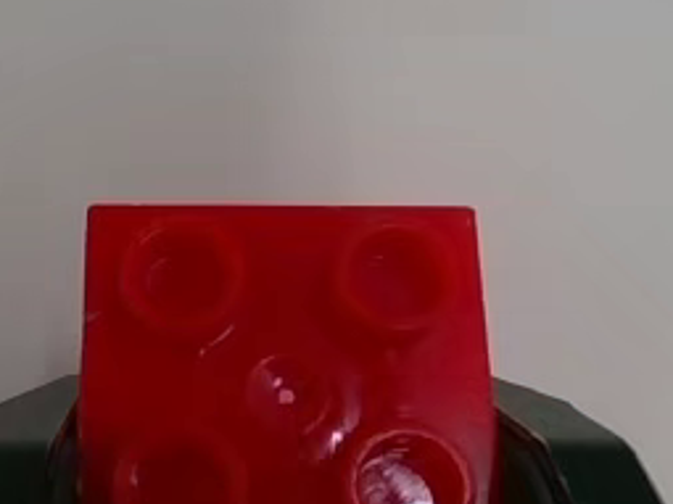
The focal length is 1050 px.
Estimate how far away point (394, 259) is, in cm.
8.2
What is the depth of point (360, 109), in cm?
13.1
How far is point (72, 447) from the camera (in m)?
0.08
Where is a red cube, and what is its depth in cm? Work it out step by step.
Position in the image: (286, 412)
Endpoints: (80, 406), (492, 406)
Apparent size = 492 - 80 = 412 px
True size: about 3.1 cm
Depth = focal length * true size / apparent size = 1050 * 3.1 / 412 = 7.9 cm
